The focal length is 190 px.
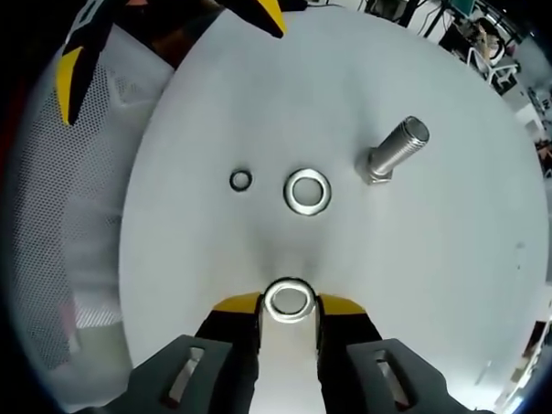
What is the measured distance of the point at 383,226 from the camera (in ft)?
0.44

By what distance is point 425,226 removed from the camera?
13.1 cm

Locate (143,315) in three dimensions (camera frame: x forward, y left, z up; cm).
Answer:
(12.5, 12.3, -9.8)

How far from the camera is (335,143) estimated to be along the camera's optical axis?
147 mm

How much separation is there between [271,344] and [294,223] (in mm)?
94

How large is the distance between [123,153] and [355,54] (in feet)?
0.97

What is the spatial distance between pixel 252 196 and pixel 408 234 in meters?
0.13

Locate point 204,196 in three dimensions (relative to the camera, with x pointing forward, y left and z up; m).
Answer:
(0.142, 0.055, 0.008)

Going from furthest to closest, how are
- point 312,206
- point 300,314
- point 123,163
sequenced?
point 123,163 → point 312,206 → point 300,314

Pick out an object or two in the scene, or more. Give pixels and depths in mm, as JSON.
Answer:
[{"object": "washer", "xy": [270, 301], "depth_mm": 116}]

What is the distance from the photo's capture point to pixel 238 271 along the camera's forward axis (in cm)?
13.1

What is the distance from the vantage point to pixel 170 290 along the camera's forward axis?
12.9cm

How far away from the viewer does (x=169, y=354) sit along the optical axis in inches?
1.79

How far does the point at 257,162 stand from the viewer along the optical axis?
145 mm

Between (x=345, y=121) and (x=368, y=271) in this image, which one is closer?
(x=368, y=271)

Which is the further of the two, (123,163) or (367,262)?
(123,163)

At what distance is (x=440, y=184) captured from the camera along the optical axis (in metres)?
0.14

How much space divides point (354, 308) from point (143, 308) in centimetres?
17.0
